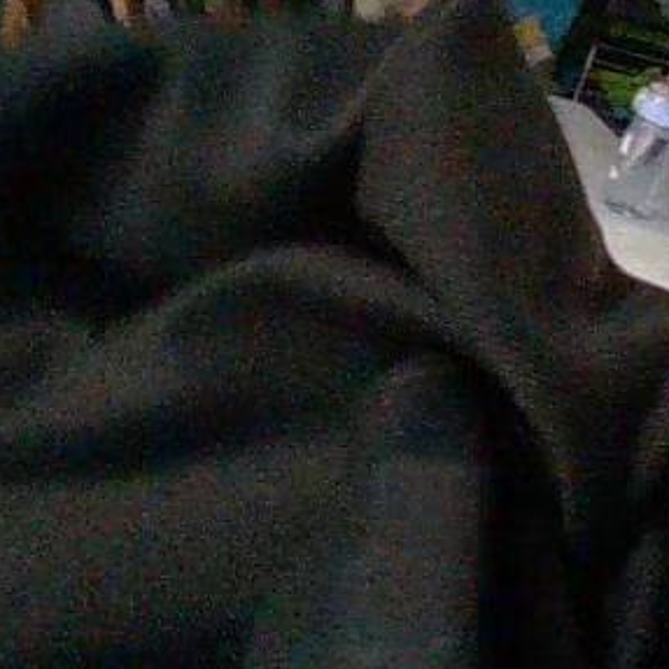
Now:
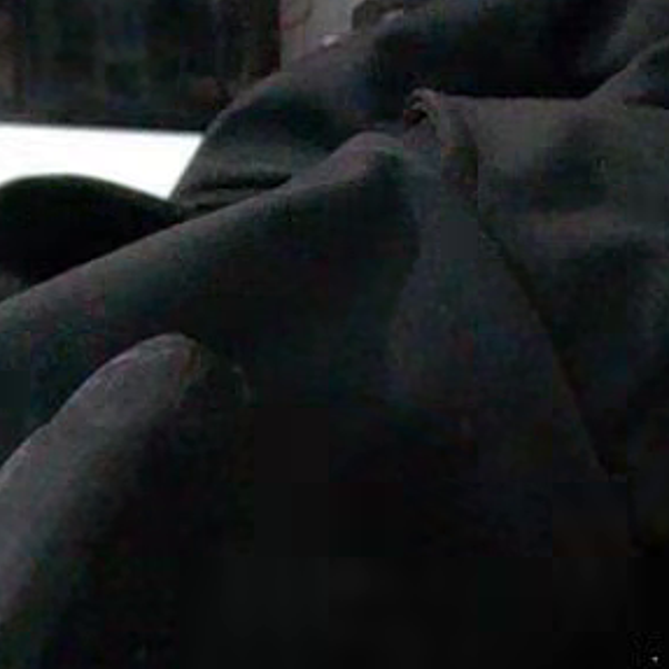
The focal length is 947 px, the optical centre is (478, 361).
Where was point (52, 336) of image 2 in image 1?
out of view
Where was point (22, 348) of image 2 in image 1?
out of view
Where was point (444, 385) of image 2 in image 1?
out of view
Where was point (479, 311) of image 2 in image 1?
out of view
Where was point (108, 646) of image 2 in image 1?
on the gripper
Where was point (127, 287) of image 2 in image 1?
out of view
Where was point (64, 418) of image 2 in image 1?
on the gripper
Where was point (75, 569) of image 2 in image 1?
on the gripper
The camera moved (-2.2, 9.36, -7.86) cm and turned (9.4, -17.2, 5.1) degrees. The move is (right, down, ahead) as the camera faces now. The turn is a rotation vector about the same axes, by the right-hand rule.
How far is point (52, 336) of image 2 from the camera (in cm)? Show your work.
Match in image 1: out of view, so can't triangulate
Depth ≈ 11.6 cm
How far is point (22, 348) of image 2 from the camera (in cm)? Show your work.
Match in image 1: out of view, so can't triangulate
Depth ≈ 11.4 cm
